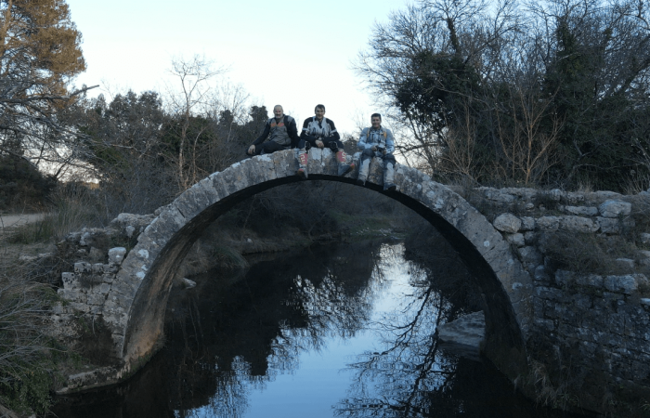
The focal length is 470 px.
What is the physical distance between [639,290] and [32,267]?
772cm

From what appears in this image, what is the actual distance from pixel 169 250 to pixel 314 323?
14.7ft

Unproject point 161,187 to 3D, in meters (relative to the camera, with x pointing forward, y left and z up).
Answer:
(13.70, 4.73, 0.63)

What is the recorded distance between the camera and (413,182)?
639 centimetres

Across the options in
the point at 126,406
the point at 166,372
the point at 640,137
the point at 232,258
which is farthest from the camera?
the point at 232,258

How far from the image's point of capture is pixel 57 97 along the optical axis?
14.2ft

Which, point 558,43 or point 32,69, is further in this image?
point 558,43

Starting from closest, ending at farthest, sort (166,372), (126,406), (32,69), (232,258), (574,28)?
(32,69) → (126,406) → (166,372) → (574,28) → (232,258)

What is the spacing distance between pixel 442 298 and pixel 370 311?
7.76 feet

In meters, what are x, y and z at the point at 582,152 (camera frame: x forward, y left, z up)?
(10.58, -5.75, 1.25)

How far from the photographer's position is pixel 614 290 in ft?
17.1

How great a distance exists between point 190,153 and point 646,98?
1282 cm

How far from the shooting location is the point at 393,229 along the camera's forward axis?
32000 mm

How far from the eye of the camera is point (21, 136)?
5.32 metres

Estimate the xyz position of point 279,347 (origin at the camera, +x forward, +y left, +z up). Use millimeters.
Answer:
(8805, 854, -2578)

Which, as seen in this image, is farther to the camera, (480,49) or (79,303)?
(480,49)

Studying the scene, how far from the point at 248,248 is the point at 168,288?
12049 millimetres

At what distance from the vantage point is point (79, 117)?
13.4m

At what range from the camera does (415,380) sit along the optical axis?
7230 mm

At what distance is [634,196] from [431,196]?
106 inches

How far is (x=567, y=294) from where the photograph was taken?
5.73m

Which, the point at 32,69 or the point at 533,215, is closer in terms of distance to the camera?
the point at 32,69

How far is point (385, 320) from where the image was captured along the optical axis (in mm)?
10625
